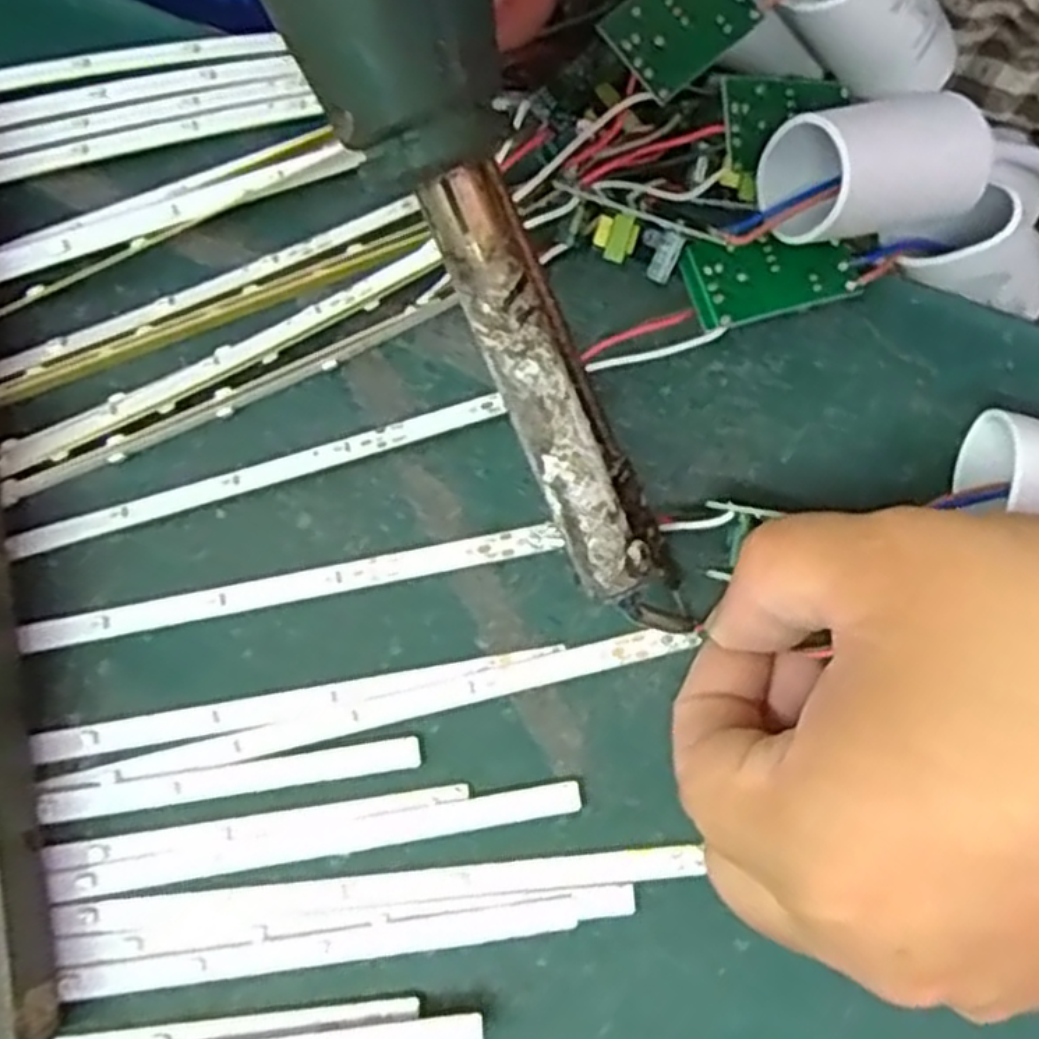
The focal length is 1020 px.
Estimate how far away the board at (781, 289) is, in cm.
22.8
